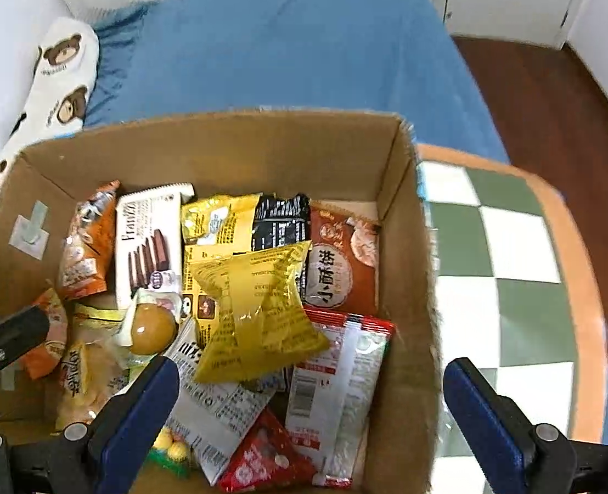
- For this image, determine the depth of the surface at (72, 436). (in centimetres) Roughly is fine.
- It's about 6 centimetres away.
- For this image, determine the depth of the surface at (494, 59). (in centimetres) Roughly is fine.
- It's about 130 centimetres away.
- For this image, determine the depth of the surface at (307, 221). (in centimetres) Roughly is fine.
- It's about 24 centimetres away.
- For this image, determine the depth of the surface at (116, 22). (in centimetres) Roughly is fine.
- It's about 103 centimetres away.
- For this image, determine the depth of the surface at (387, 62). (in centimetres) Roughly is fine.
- It's about 74 centimetres away.
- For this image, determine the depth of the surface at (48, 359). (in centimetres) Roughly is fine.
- It's about 20 centimetres away.
